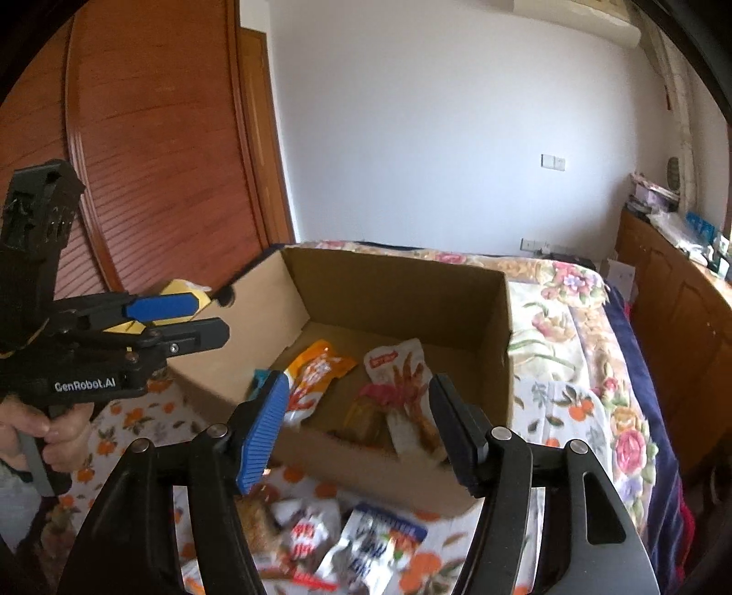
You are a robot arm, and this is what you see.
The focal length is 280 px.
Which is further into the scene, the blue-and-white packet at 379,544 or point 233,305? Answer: point 233,305
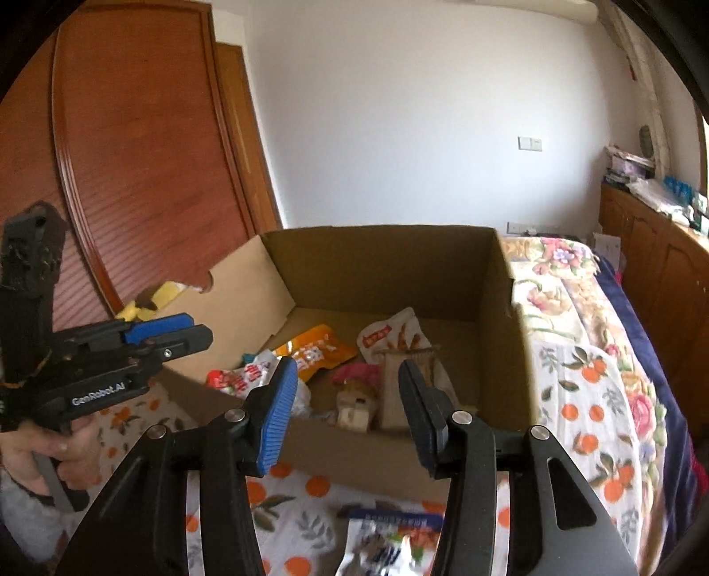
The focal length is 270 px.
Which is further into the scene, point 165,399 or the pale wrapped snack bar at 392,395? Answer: point 165,399
